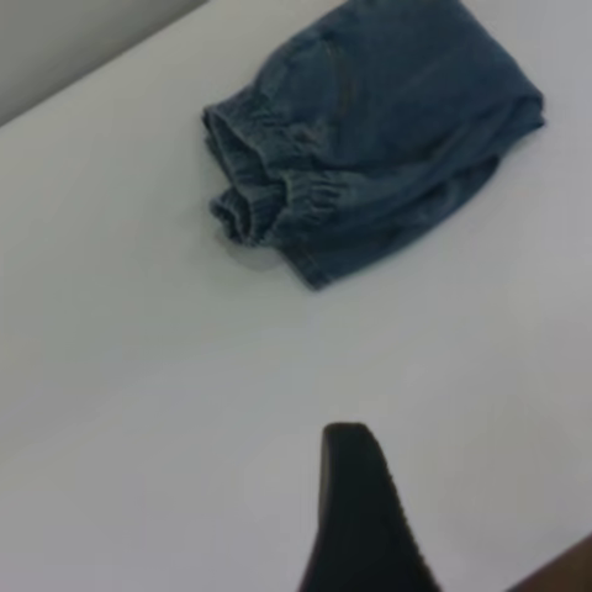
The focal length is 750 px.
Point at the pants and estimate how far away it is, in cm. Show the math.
Pixel: (368, 137)
Edge pixels: (230, 238), (487, 32)
Size in the image = √((487 - 230)² + (238 - 32)²) = 329 px
Real size ≈ 26.0 cm
Distance = focal length · real size / size in the image = 750 · 26.0 / 329 = 59.3 cm
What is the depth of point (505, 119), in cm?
58.1
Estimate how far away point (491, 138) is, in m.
0.584
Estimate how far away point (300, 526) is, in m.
0.524
